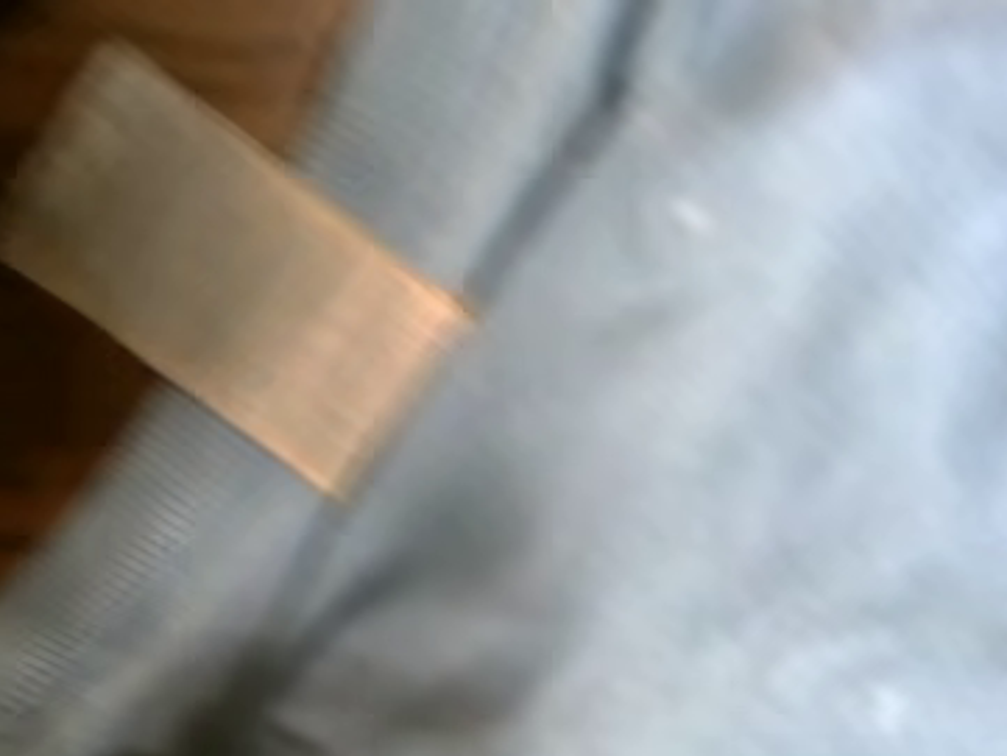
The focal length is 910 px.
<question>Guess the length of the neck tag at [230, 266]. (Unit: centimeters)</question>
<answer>Approx. 5.1 centimeters</answer>
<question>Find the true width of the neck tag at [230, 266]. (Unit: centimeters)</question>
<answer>Approx. 2.8 centimeters</answer>
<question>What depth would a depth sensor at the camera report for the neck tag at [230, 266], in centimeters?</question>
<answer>Approx. 10.5 centimeters</answer>
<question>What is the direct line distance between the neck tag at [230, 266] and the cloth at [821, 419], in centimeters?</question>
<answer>Approx. 8.2 centimeters</answer>
